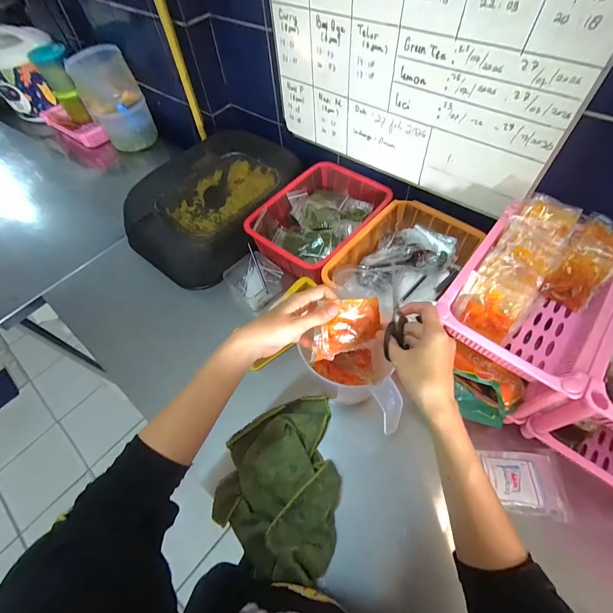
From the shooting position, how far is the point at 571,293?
1.670 feet

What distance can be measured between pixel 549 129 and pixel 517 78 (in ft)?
0.29

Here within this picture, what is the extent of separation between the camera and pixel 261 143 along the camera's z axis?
102.5 cm

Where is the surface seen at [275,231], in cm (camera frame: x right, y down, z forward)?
(-7.5, -18.6, 78.8)

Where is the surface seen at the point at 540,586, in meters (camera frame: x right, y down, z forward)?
(0.195, 0.233, 0.266)

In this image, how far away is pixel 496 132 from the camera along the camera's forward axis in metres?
0.53

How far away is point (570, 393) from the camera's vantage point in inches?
15.42

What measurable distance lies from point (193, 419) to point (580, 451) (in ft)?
2.00

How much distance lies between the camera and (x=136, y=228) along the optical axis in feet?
2.68

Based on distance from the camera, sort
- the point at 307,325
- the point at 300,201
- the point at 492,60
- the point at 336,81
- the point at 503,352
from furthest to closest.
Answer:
the point at 300,201 → the point at 336,81 → the point at 492,60 → the point at 503,352 → the point at 307,325

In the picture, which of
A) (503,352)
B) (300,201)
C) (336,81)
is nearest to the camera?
(503,352)

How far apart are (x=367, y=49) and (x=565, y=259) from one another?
497 millimetres

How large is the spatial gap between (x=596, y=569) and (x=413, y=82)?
88.8 cm

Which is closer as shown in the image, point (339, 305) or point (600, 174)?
point (339, 305)

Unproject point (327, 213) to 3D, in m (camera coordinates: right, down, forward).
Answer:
(0.052, -0.230, 0.794)

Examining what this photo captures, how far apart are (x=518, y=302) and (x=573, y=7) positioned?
1.194ft

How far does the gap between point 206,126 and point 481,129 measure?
75.4 cm

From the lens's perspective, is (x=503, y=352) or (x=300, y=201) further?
(x=300, y=201)

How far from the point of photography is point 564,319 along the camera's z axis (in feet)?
1.65

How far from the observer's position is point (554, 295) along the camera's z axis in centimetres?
51.9

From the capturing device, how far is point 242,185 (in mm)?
880

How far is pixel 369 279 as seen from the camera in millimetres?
672

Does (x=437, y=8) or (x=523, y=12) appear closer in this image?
(x=523, y=12)
